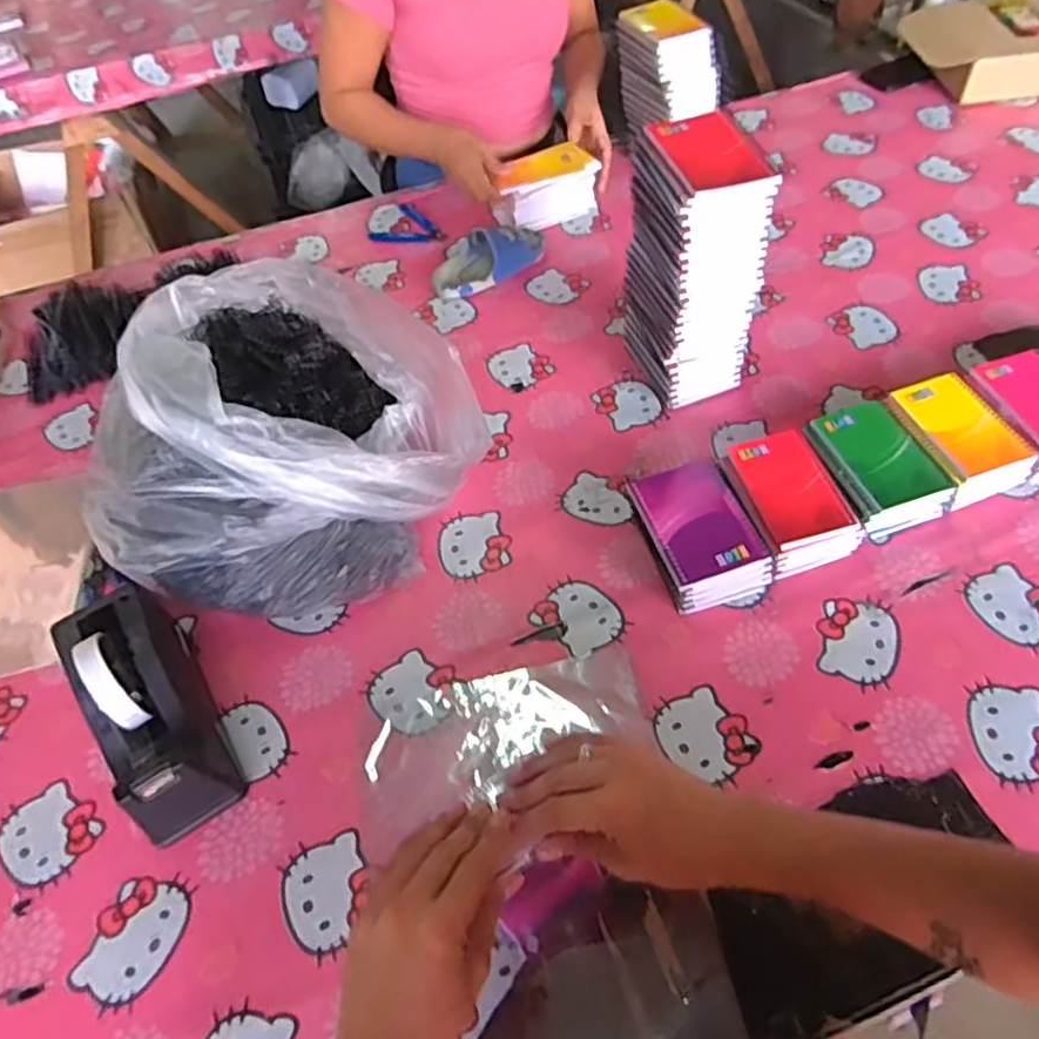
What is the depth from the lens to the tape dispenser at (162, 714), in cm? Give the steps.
Opposite edges: (102, 597), (197, 828)
Actual size parallel to the image plane ≈ 21.2 cm
Size in pixels = √((197 − 102)² + (828 − 597)²) = 250 px
Focal length ≈ 750 px
Distance = focal length × actual size / size in pixels = 750 × 21.2 / 250 = 63.6 cm
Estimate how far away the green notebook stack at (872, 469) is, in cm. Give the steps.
Opposite edges: (843, 408), (918, 525)
Actual size parallel to the image plane ≈ 14.5 cm
Size in pixels = √((918 − 843)² + (525 − 408)²) = 139 px
Distance = focal length × actual size / size in pixels = 750 × 14.5 / 139 = 78.2 cm
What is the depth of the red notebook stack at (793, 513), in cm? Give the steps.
Opposite edges: (763, 437), (826, 565)
Actual size parallel to the image plane ≈ 14.6 cm
Size in pixels = √((826 − 763)² + (565 − 437)²) = 143 px
Distance = focal length × actual size / size in pixels = 750 × 14.6 / 143 = 76.6 cm
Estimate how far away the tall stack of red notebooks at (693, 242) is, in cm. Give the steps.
Opposite edges: (710, 113), (693, 405)
Actual size parallel to the image plane ≈ 31.4 cm
Size in pixels = √((710 − 693)² + (405 − 113)²) = 292 px
Distance = focal length × actual size / size in pixels = 750 × 31.4 / 292 = 80.7 cm
